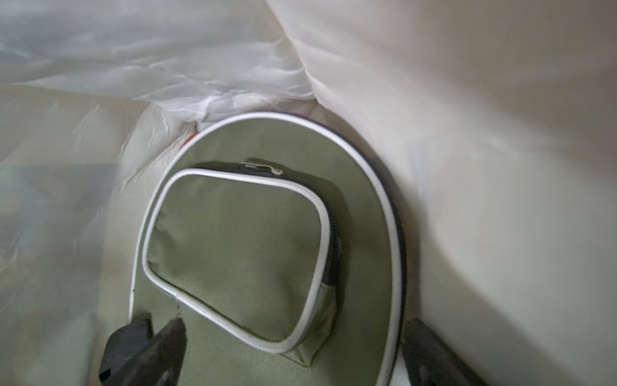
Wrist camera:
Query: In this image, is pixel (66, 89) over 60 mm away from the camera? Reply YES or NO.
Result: YES.
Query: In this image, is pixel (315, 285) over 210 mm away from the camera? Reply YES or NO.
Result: NO.
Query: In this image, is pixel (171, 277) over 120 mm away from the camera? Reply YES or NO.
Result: YES.
